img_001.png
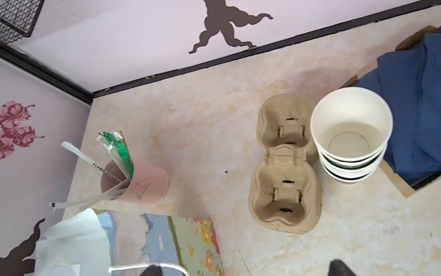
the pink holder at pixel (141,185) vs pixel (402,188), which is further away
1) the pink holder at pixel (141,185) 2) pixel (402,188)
1)

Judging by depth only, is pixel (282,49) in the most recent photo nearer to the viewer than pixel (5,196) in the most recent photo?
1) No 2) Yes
2)

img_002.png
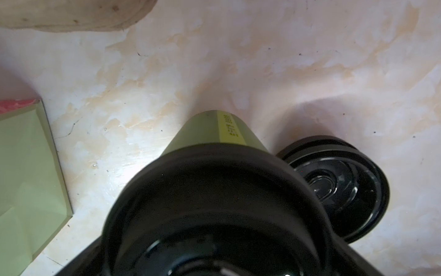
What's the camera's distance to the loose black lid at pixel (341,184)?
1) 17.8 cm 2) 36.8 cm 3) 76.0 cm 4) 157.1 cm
1)

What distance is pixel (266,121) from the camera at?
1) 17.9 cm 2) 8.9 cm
1)

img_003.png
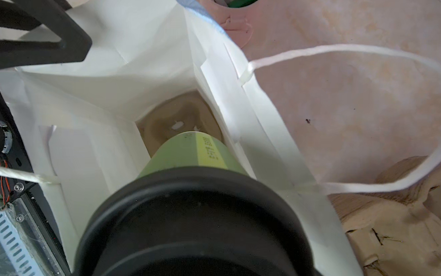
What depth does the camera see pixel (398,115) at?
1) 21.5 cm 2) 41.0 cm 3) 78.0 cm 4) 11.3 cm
2)

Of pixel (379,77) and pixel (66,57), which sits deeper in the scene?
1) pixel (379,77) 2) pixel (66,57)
1)

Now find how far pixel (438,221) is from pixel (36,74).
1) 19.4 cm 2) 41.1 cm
2)

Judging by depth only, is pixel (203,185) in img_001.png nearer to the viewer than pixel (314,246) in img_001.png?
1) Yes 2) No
2)

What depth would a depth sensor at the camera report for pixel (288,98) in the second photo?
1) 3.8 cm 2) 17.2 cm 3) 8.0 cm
2)

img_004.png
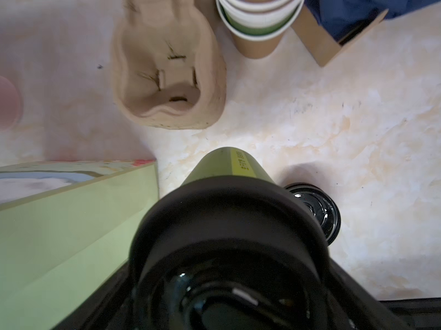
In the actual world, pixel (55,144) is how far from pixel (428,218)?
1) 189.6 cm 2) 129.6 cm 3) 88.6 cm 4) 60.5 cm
4)

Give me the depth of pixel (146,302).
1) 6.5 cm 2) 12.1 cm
1)

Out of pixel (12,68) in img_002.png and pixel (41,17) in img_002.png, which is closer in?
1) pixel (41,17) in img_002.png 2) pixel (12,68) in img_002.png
1)

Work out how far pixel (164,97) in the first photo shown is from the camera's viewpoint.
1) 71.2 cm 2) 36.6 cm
1)

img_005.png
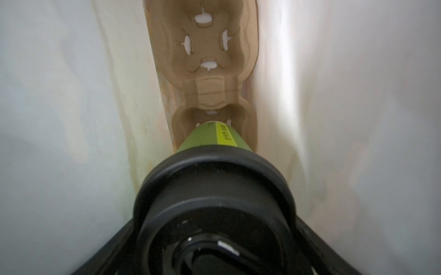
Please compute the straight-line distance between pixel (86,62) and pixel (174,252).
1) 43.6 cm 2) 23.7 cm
2)

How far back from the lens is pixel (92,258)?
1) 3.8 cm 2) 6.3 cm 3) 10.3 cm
2)

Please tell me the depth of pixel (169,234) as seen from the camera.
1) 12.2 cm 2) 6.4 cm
2)

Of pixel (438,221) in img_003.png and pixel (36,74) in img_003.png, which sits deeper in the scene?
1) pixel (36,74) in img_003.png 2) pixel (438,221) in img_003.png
2)

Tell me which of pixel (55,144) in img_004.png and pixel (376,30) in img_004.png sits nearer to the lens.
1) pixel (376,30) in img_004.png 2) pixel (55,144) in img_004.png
1)

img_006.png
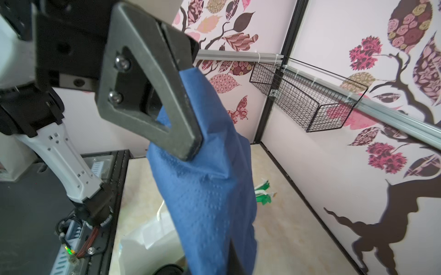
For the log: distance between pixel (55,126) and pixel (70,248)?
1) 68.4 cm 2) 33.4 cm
2)

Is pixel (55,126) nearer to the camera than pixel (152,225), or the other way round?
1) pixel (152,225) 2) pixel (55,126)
1)

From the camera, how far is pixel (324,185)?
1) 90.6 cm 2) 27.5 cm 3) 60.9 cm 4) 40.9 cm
3)

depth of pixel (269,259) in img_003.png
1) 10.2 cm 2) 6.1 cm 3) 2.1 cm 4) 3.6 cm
2)

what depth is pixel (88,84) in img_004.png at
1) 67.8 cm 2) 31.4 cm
2)

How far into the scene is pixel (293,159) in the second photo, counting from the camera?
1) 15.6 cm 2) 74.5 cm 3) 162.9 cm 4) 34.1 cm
1)

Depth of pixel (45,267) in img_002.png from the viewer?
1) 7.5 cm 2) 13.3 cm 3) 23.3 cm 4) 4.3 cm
3)

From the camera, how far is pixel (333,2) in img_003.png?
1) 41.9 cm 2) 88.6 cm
1)

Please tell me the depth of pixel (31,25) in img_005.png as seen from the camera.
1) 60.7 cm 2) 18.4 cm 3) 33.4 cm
2)

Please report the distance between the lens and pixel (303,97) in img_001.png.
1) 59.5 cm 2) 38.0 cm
2)

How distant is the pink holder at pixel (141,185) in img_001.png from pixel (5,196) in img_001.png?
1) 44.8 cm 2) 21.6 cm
1)

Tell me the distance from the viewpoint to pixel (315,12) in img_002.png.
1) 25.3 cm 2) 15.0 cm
2)

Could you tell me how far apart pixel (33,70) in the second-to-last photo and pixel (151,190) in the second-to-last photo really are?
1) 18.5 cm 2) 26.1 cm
2)

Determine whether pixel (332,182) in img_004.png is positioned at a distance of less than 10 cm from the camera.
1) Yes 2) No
2)

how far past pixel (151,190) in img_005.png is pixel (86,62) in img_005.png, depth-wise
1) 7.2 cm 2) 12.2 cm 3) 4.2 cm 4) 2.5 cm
2)

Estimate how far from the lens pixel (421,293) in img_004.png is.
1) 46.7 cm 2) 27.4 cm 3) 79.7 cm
2)

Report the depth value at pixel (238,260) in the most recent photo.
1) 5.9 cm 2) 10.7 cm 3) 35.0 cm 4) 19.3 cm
1)

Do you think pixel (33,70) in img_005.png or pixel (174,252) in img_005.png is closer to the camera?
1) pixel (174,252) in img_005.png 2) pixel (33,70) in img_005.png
1)

